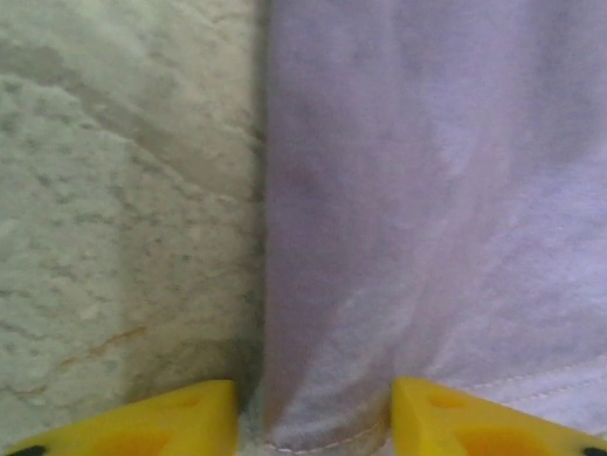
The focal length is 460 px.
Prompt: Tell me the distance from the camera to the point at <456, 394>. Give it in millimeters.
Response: 81 millimetres

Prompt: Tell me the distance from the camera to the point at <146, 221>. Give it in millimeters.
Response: 73 millimetres

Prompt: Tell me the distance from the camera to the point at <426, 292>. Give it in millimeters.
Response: 98 millimetres

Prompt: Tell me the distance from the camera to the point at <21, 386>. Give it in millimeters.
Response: 71 millimetres

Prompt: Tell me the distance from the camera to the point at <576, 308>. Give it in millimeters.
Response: 123 millimetres

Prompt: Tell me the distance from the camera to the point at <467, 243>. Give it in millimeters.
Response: 102 millimetres

